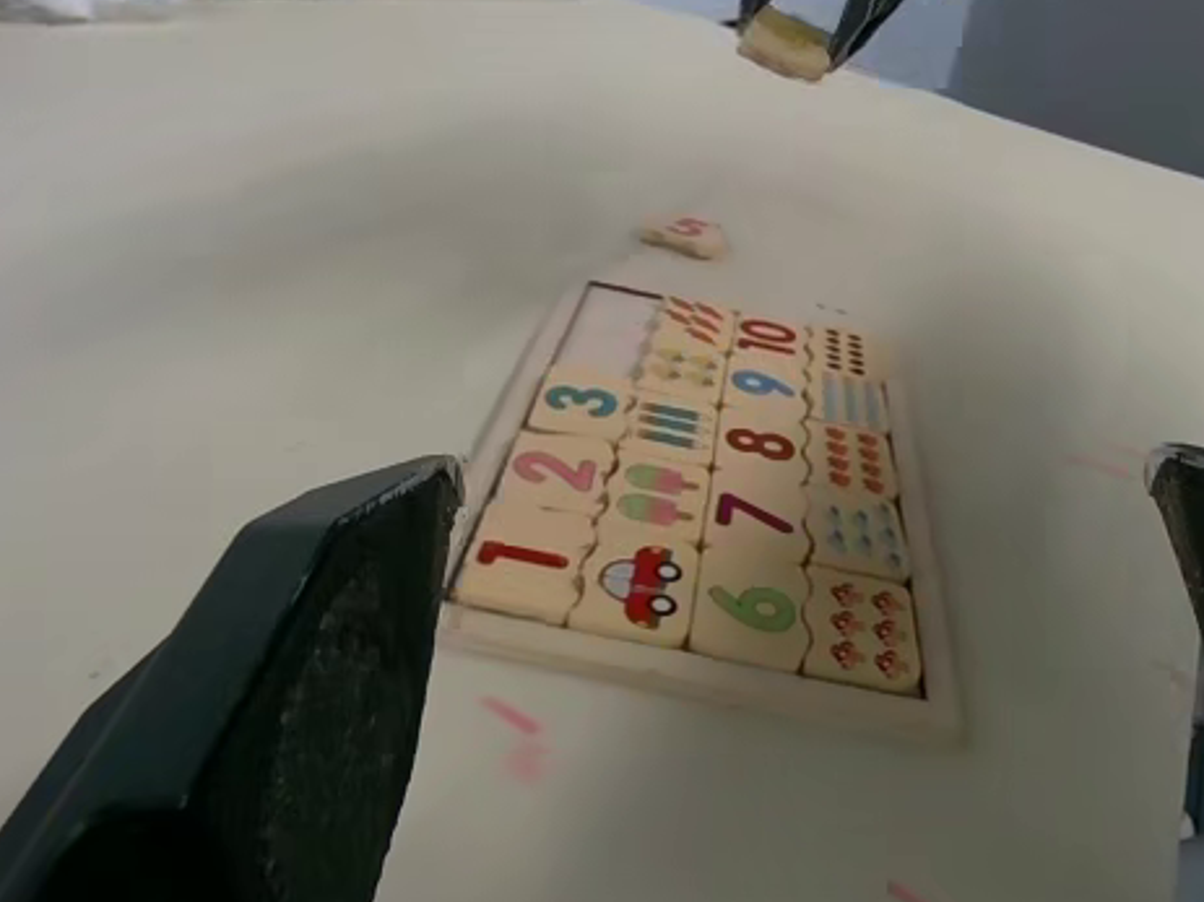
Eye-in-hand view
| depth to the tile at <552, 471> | 0.278 m |
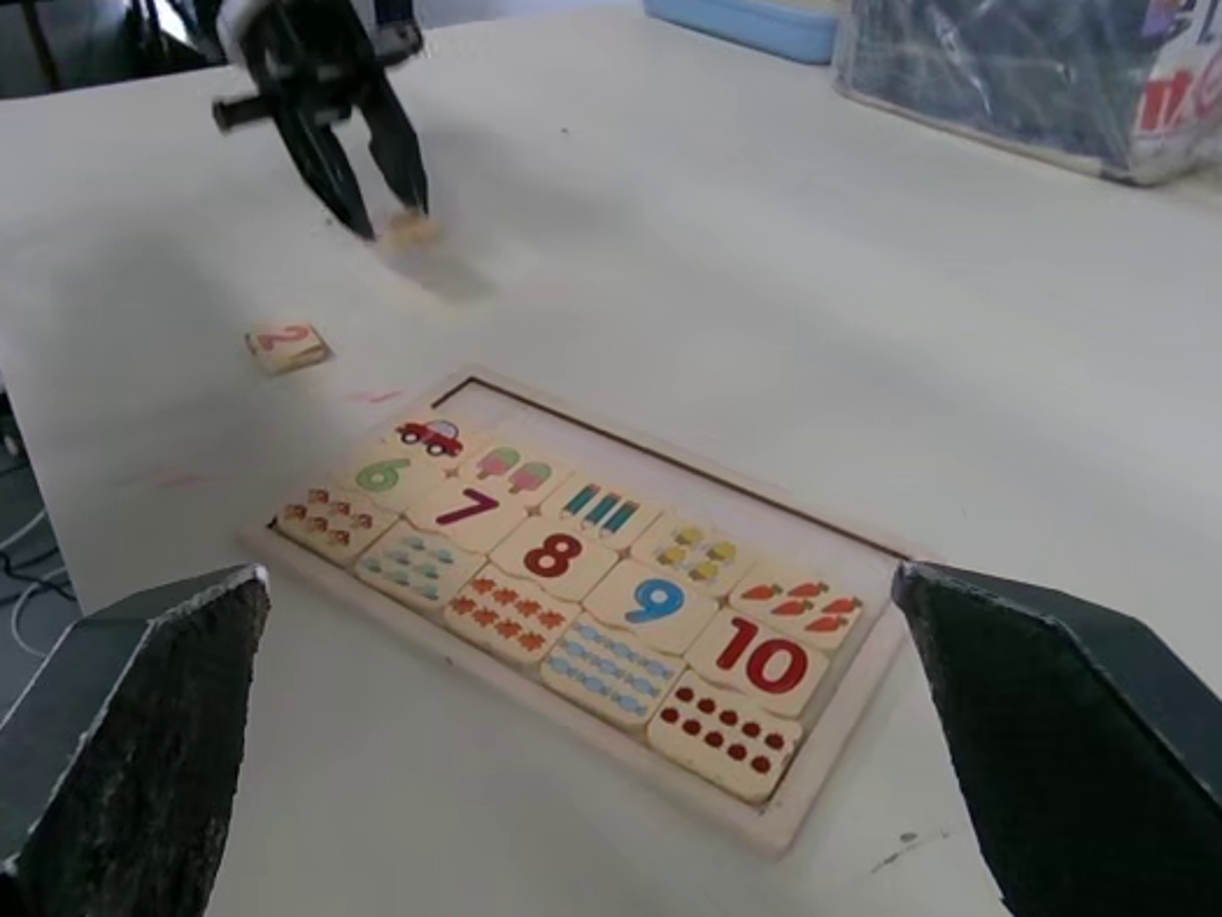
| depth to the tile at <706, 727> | 0.243 m |
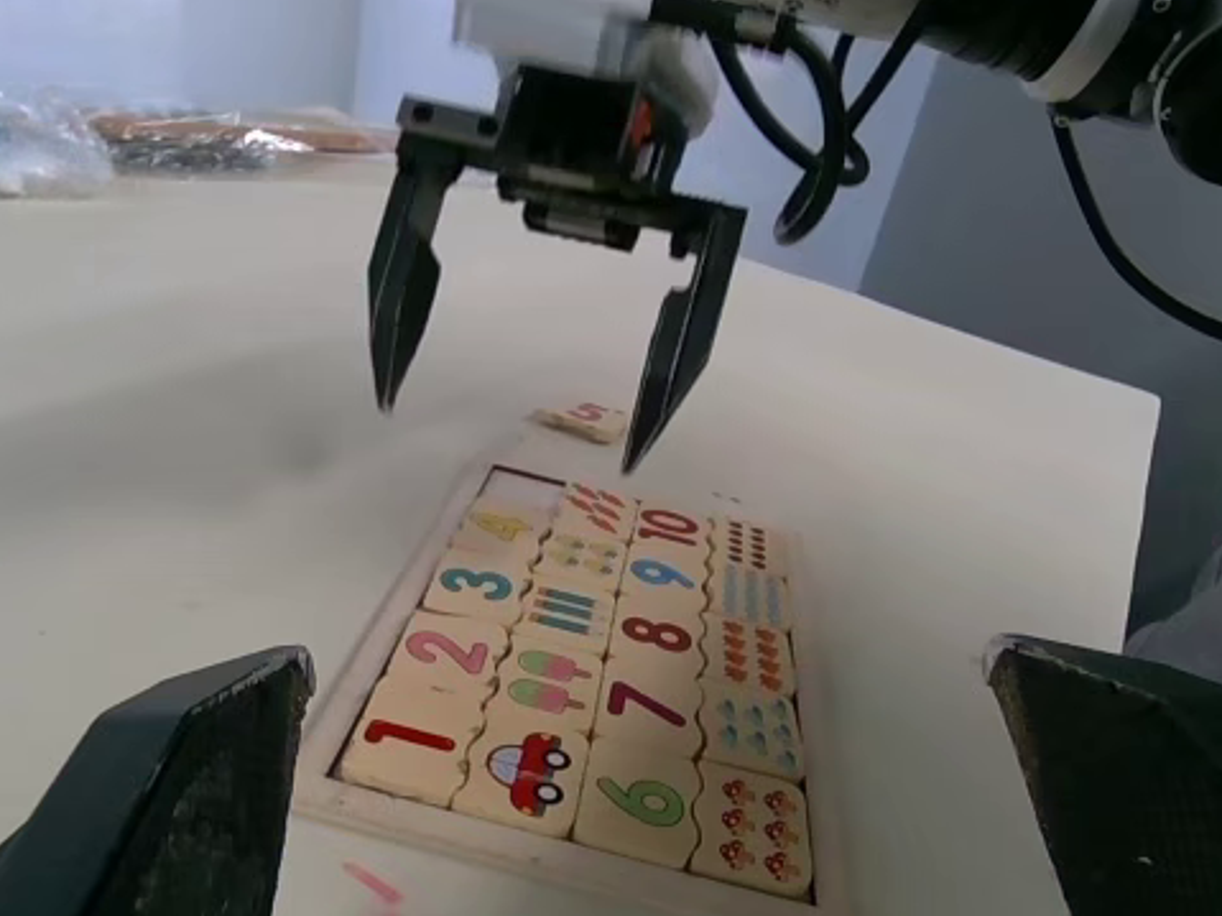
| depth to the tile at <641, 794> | 0.240 m |
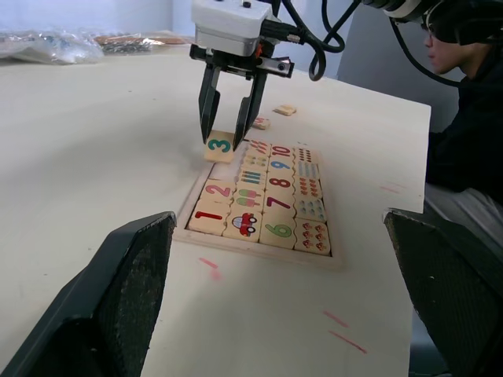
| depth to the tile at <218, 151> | 0.313 m |
